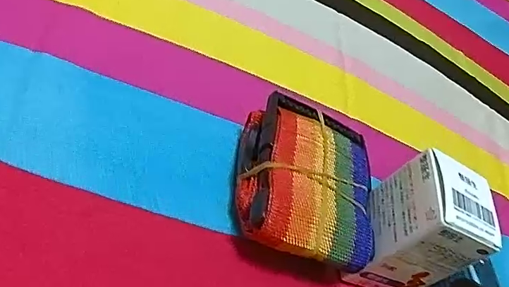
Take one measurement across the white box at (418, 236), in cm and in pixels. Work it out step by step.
Physical span ≈ 5.3 cm
Edge pixels: (388, 178), (442, 280)
Span in the image = √((442 − 388)² + (280 − 178)²) = 115 px
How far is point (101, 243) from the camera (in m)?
0.154
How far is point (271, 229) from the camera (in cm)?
16.2
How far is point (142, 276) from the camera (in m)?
0.156
